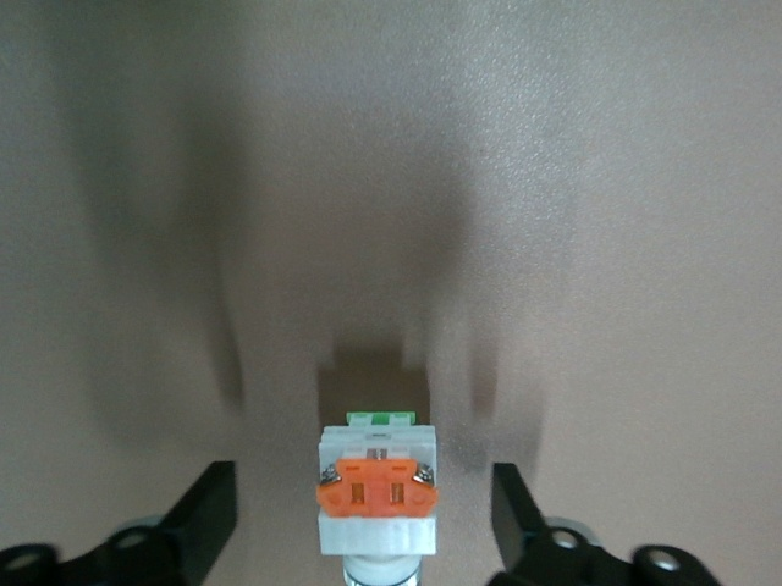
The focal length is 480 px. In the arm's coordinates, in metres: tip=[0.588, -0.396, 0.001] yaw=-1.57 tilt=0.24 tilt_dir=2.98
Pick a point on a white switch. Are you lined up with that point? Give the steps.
White switch: pixel (376, 501)
Spot straight below the gripper: (365, 477)
Error right in the image ~ 0.006 m
Error up in the image ~ 0.009 m, ignoring height (the point only appears below the landing spot because of the viewpoint)
Image right, in the arm's axes = (cos(yaw), sin(yaw)) = (cos(-1.57), sin(-1.57)) = (0.001, -1.000)
Image up, in the arm's axes = (-sin(yaw), cos(yaw)) = (1.000, 0.001)
Move = error right * image right + error up * image up = 0.006 * (0.001, -1.000) + 0.009 * (1.000, 0.001) = (0.009, -0.006) m
New position = tip + move = (0.588, -0.396) + (0.009, -0.006) = (0.597, -0.402) m
Length of the move = sqrt(0.009**2 + (-0.006)**2) = 0.011 m
Lined up (within 0.02 m)? 0.011 < 0.02, so yes
